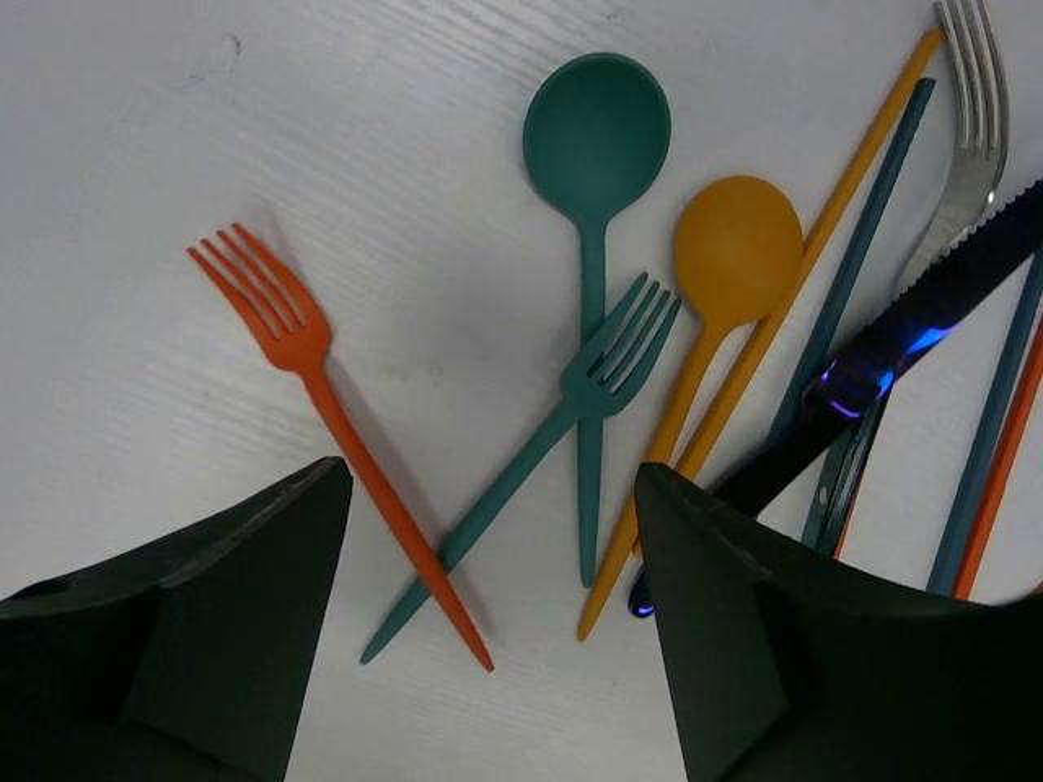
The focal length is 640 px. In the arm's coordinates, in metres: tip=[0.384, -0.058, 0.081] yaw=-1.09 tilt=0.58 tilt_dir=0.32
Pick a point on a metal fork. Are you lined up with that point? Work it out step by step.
Metal fork: at (983, 113)
Where the gripper would land: (478, 395)
Error right in the image ≈ 0.149 m
Error up in the image ≈ 0.088 m
Image right, in the arm's axes = (cos(yaw), sin(yaw)) = (cos(-1.09), sin(-1.09)) = (0.462, -0.887)
Image up, in the arm's axes = (-sin(yaw), cos(yaw)) = (0.887, 0.462)
Move = error right × image right + error up × image up = 0.149 × (0.462, -0.887) + 0.088 × (0.887, 0.462) = (0.147, -0.092) m
Goal = tip + move = (0.384, -0.058) + (0.147, -0.092) = (0.531, -0.150) m
Length of the move = √(0.147² + (-0.092)²) = 0.173 m
Lined up (within 0.02 m)? 0.173 ≥ 0.02, so no
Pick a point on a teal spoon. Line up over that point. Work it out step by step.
Teal spoon: at (595, 139)
Where the gripper would land: (478, 395)
Error right in the image ≈ 0.032 m
Error up in the image ≈ 0.078 m
Image right, in the arm's axes = (cos(yaw), sin(yaw)) = (cos(-1.09), sin(-1.09)) = (0.462, -0.887)
Image up, in the arm's axes = (-sin(yaw), cos(yaw)) = (0.887, 0.462)
Move = error right × image right + error up × image up = 0.032 × (0.462, -0.887) + 0.078 × (0.887, 0.462) = (0.084, 0.008) m
Goal = tip + move = (0.384, -0.058) + (0.084, 0.008) = (0.468, -0.050) m
Length of the move = √(0.084² + 0.008²) = 0.084 m
Lined up before moving (within 0.02 m)? 0.084 ≥ 0.02, so no
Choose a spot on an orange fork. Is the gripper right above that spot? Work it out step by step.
Orange fork: at (272, 302)
Where the gripper would land: (478, 395)
Error right in the image ≈ -0.062 m
Error up in the image ≈ 0.032 m
Image right, in the arm's axes = (cos(yaw), sin(yaw)) = (cos(-1.09), sin(-1.09)) = (0.462, -0.887)
Image up, in the arm's axes = (-sin(yaw), cos(yaw)) = (0.887, 0.462)
Move = error right × image right + error up × image up = -0.062 × (0.462, -0.887) + 0.032 × (0.887, 0.462) = (0.000, 0.070) m
Goal = tip + move = (0.384, -0.058) + (0.000, 0.070) = (0.384, 0.012) m
Length of the move = √(0.000² + 0.070²) = 0.070 m
Lined up (within 0.02 m)? 0.070 ≥ 0.02, so no
